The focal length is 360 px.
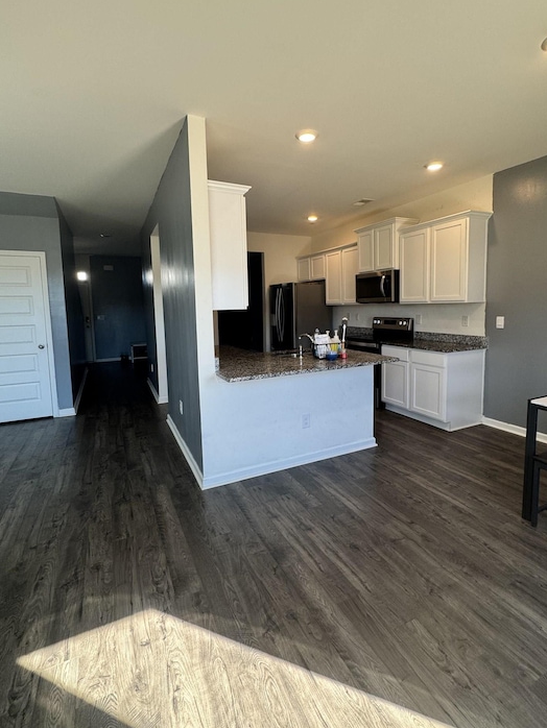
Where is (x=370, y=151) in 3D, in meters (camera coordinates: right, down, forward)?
(0.85, -1.87, 3.03)

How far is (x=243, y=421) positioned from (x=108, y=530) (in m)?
1.13

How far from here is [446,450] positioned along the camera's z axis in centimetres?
345

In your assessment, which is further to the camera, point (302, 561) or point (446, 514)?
point (446, 514)

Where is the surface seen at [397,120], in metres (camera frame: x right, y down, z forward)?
(0.90, -1.77, 2.48)

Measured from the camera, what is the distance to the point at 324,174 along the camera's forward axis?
357 centimetres

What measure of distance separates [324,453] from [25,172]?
152 inches

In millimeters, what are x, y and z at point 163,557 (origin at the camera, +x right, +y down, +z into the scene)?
(-611, 1074, 2139)

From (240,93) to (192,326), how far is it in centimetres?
157

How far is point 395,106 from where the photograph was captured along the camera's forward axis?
230cm

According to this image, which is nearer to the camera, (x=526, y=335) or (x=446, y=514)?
(x=446, y=514)

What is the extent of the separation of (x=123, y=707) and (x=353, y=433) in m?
2.48

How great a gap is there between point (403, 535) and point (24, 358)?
186 inches

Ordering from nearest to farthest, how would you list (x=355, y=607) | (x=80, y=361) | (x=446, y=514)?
(x=355, y=607)
(x=446, y=514)
(x=80, y=361)

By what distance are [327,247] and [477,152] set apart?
3.45m

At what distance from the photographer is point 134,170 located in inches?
135

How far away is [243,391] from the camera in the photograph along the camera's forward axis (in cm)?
286

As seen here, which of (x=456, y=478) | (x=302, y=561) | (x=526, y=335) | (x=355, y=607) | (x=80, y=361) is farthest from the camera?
(x=80, y=361)

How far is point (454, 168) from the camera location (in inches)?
137

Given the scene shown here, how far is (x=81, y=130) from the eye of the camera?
2619 millimetres

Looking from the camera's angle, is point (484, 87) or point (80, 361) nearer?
point (484, 87)

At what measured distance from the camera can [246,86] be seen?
6.74 ft

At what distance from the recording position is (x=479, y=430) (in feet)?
12.8
